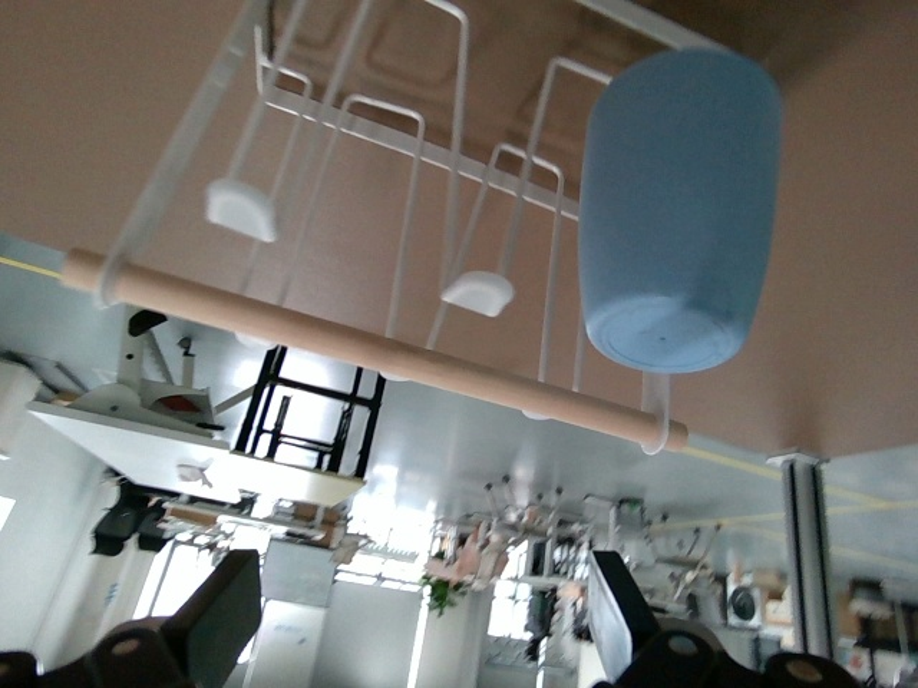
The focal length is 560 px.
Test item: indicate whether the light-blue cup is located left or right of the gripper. right
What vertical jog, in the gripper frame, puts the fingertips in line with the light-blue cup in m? 0.105m up
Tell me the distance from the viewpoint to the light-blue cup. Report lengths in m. 0.183m
